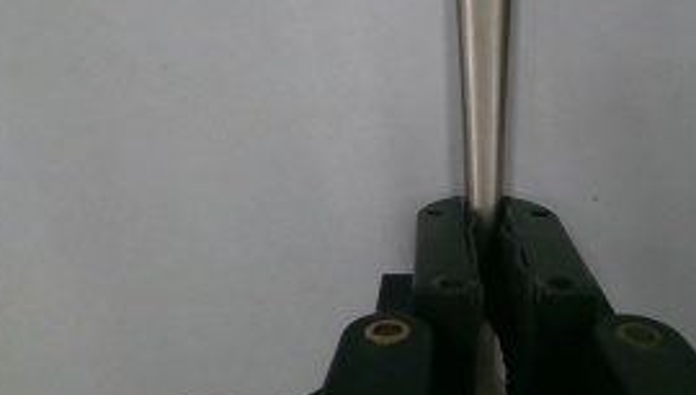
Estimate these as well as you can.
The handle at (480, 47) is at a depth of 9.4 centimetres.
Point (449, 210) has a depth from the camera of 8.7 centimetres.
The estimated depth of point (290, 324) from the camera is 10.9 centimetres.
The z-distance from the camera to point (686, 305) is 10.0 centimetres.
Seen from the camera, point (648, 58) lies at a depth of 9.7 centimetres.
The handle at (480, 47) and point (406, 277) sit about 4.1 centimetres from each other.
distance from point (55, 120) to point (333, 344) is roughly 6.6 centimetres
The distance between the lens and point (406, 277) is 8.8 centimetres.
